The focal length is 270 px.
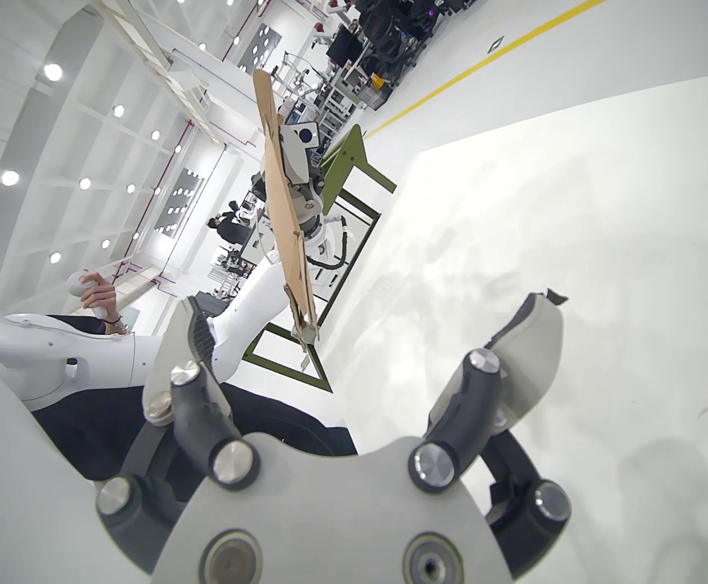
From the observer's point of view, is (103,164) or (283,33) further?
(283,33)

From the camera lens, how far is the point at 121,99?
3.46 m

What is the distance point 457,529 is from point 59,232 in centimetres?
554.8

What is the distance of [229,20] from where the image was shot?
433.5 centimetres

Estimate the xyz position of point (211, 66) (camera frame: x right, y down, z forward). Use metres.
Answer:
(-2.327, -3.679, 3.893)

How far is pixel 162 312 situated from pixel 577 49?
21.618ft

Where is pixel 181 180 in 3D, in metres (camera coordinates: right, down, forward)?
(-3.541, -2.295, 5.123)

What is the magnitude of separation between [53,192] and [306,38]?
499.7cm

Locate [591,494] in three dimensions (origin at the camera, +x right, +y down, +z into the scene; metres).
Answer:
(0.180, 0.154, 0.194)

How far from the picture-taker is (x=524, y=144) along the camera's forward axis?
38.0cm

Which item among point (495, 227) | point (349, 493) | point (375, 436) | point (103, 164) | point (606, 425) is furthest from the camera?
point (103, 164)

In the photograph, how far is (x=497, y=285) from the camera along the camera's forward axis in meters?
0.34

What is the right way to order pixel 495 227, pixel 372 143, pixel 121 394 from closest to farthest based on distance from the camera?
pixel 495 227, pixel 121 394, pixel 372 143

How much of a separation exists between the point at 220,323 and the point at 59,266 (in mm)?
5369

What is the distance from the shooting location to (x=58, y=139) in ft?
9.12

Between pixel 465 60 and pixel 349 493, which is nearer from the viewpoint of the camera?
pixel 349 493

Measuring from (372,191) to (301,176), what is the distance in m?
2.21

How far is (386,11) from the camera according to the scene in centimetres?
268.4

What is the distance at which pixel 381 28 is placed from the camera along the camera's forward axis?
2.74m

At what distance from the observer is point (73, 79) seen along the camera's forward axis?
2593 millimetres

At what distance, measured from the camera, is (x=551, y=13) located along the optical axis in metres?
1.33

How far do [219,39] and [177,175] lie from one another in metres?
2.70

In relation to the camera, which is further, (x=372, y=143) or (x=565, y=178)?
(x=372, y=143)
